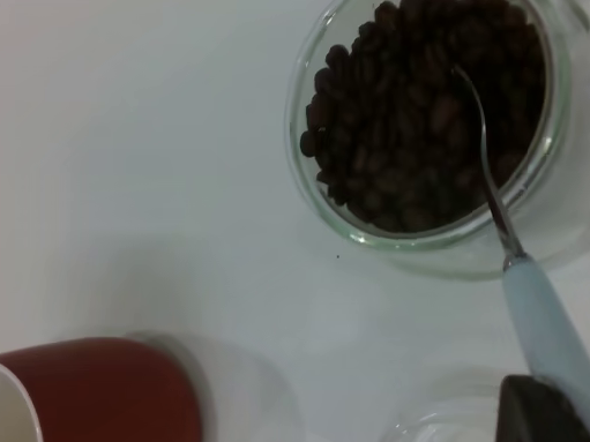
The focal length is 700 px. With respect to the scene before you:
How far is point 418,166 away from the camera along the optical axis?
203mm

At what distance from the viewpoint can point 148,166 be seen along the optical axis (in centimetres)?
36.8

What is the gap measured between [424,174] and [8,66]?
0.339 m

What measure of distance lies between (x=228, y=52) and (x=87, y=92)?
103 millimetres

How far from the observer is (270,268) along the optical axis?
0.317 meters

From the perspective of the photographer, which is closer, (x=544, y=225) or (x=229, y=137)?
(x=544, y=225)

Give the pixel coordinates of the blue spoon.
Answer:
(514,246)

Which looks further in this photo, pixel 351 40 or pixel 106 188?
pixel 106 188

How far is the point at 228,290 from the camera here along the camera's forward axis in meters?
0.329

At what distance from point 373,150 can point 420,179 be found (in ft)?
0.056

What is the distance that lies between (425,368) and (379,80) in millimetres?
119

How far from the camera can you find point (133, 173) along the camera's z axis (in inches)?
14.71

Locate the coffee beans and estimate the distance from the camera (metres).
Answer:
(422, 103), 0.203 metres

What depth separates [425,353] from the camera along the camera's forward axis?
27.1 centimetres

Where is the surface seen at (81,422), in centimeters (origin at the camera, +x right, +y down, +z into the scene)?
(-8.2, 7.8, 27.2)

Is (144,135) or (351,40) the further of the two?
(144,135)

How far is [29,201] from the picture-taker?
1.378 ft

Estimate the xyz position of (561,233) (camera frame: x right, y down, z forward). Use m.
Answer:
(0.094, 0.005, 0.248)

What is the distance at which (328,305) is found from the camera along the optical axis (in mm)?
298
